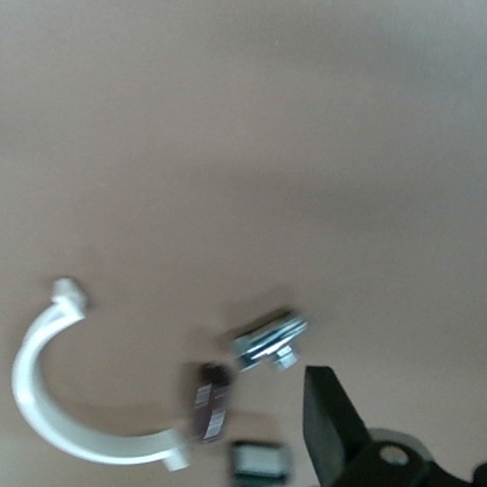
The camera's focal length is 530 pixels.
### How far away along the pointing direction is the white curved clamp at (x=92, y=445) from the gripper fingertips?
281 mm.

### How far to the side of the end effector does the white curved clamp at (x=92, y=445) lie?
Left by 67 mm.

